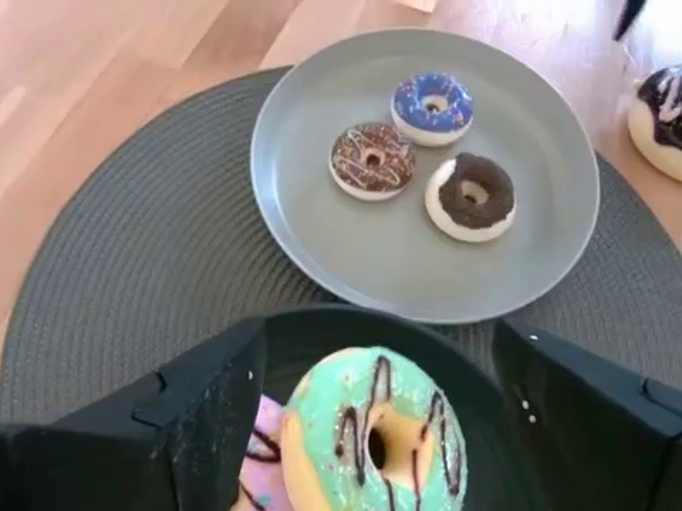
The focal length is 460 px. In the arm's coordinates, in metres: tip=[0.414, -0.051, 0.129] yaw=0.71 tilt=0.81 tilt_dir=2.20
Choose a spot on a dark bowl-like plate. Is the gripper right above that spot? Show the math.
Dark bowl-like plate: at (336, 330)
Where the gripper would land: (338, 395)
Error right in the picture ~ 0.004 m
Error up in the picture ~ 0.038 m
Picture right, in the arm's axes = (cos(yaw), sin(yaw)) = (cos(0.71), sin(0.71)) = (0.758, 0.652)
Picture up, in the arm's axes = (-sin(yaw), cos(yaw)) = (-0.652, 0.758)
Move = error right * picture right + error up * picture up = 0.004 * (0.758, 0.652) + 0.038 * (-0.652, 0.758) = (-0.022, 0.031) m
New position = tip + move = (0.414, -0.051) + (-0.022, 0.031) = (0.392, -0.020) m
Distance to move = sqrt((-0.022)**2 + 0.031**2) = 0.038 m
Lined up (within 0.02 m)? 0.038 >= 0.02, so no
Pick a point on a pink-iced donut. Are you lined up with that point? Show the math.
Pink-iced donut: at (266, 432)
Where the gripper would land: (338, 395)
Error right in the picture ~ -0.027 m
Error up in the picture ~ -0.011 m
Picture right, in the arm's axes = (cos(yaw), sin(yaw)) = (cos(0.71), sin(0.71)) = (0.758, 0.652)
Picture up, in the arm's axes = (-sin(yaw), cos(yaw)) = (-0.652, 0.758)
Move = error right * picture right + error up * picture up = -0.027 * (0.758, 0.652) + (-0.011) * (-0.652, 0.758) = (-0.013, -0.026) m
New position = tip + move = (0.414, -0.051) + (-0.013, -0.026) = (0.401, -0.077) m
Distance to move = sqrt((-0.013)**2 + (-0.026)**2) = 0.029 m
Lined up (within 0.02 m)? 0.029 >= 0.02, so no
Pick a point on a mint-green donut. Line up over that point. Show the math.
Mint-green donut: at (374, 429)
Where the gripper would land: (338, 395)
Error right in the picture ~ 0.016 m
Error up in the picture ~ -0.011 m
Picture right, in the arm's axes = (cos(yaw), sin(yaw)) = (cos(0.71), sin(0.71)) = (0.758, 0.652)
Picture up, in the arm's axes = (-sin(yaw), cos(yaw)) = (-0.652, 0.758)
Move = error right * picture right + error up * picture up = 0.016 * (0.758, 0.652) + (-0.011) * (-0.652, 0.758) = (0.019, 0.002) m
New position = tip + move = (0.414, -0.051) + (0.019, 0.002) = (0.433, -0.049) m
Distance to move = sqrt(0.019**2 + 0.002**2) = 0.019 m
Lined up to begin with (within 0.02 m)? 0.019 < 0.02, so yes
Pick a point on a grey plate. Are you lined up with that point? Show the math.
Grey plate: at (534, 242)
Where the gripper would land: (338, 395)
Error right in the picture ~ 0.118 m
Error up in the picture ~ 0.093 m
Picture right, in the arm's axes = (cos(yaw), sin(yaw)) = (cos(0.71), sin(0.71)) = (0.758, 0.652)
Picture up, in the arm's axes = (-sin(yaw), cos(yaw)) = (-0.652, 0.758)
Move = error right * picture right + error up * picture up = 0.118 * (0.758, 0.652) + 0.093 * (-0.652, 0.758) = (0.029, 0.147) m
New position = tip + move = (0.414, -0.051) + (0.029, 0.147) = (0.443, 0.096) m
Distance to move = sqrt(0.029**2 + 0.147**2) = 0.150 m
Lined up (within 0.02 m)? 0.150 >= 0.02, so no
